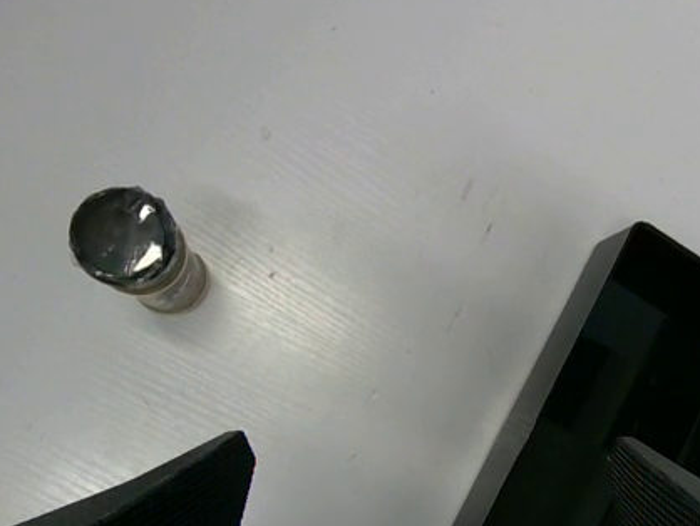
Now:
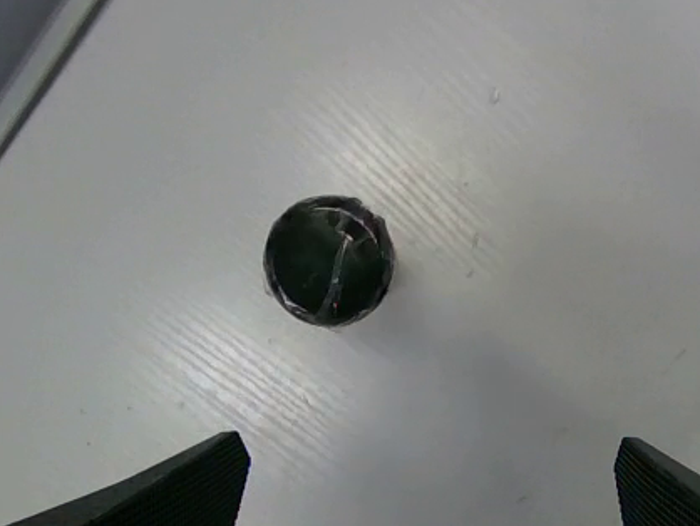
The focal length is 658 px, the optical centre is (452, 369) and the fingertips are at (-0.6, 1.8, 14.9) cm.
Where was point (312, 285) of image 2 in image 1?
[111, 254]
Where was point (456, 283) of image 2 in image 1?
[261, 283]
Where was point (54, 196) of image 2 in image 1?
out of view
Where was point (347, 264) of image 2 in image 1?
[138, 234]
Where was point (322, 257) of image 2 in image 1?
[117, 231]
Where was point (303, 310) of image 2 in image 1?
[109, 276]
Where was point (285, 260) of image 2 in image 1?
[86, 236]
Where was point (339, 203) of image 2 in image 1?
[124, 191]
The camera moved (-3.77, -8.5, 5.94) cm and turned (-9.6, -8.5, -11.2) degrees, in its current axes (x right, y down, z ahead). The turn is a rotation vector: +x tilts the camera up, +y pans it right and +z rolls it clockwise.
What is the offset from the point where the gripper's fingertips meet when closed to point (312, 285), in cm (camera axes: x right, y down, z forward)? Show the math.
In image 1: (111, 254)
Lens distortion: small
With the camera's turn undone = (111, 254) rotated by (9.6, 8.5, 11.2) degrees = (251, 92)
Parallax in y = 92 - 285 = -193 px
Pixels from centre = 92 - 369 = -277 px
Depth = (focal length × move down - pixels from centre × move ahead) / parallax = (658 × (-8.5) - (-277) × 5.94) / (-193) = (-5593 - (-1645.38)) / (-193) = -3947.62 / (-193) = 20.5 cm
Right of the camera = (x - centre x) × depth / focal length = (312 - 452) × 20.5 / 658 = -4.4 cm
Down from the camera = (y - centre y) × depth / focal length = (285 - 369) × 20.5 / 658 = -2.6 cm
Offset = (right, down, depth) - fingertips = (-4.4, -2.6, 20.5) - (-0.6, 1.8, 14.9) = (-3.8, -4.4, 5.6) cm
Between the fingers? no
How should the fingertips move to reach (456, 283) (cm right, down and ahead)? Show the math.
In image 1: (261, 283)
Lens distortion: small
With the camera's turn undone = (261, 283) rotated by (9.6, 8.5, 11.2) degrees = (388, 145)
Parallax in y = 145 - 283 = -138 px
Pixels from centre = 145 - 369 = -224 px
Depth = (focal length × move down - pixels from centre × move ahead) / parallax = (658 × (-8.5) - (-224) × 5.94) / (-138) = (-5593 - (-1330.56)) / (-138) = -4262.44 / (-138) = 30.9 cm
Right of the camera = (x - centre x) × depth / focal length = (456 - 452) × 30.9 / 658 = 0.2 cm
Down from the camera = (y - centre y) × depth / focal length = (283 - 369) × 30.9 / 658 = -4.0 cm
Offset = (right, down, depth) - fingertips = (0.2, -4.0, 30.9) - (-0.6, 1.8, 14.9) = (0.8, -5.8, 16.0) cm
Between the fingers? no
